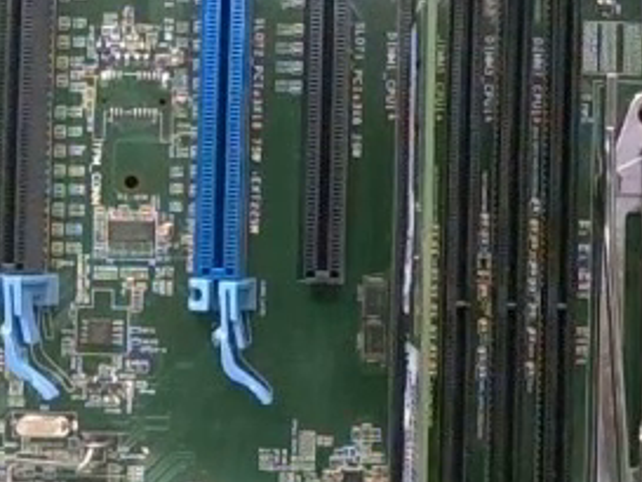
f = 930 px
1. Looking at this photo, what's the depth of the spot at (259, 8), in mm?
195 millimeters, roughly.
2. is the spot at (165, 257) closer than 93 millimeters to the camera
no
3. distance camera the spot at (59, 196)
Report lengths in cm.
Estimated at 19.5 centimeters.
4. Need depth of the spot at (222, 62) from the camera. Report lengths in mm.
The spot at (222, 62) sits about 189 millimeters away.
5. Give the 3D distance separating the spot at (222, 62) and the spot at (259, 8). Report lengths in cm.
It's about 1.5 centimeters.
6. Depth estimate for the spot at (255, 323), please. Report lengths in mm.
Roughly 192 millimeters from the viewpoint.
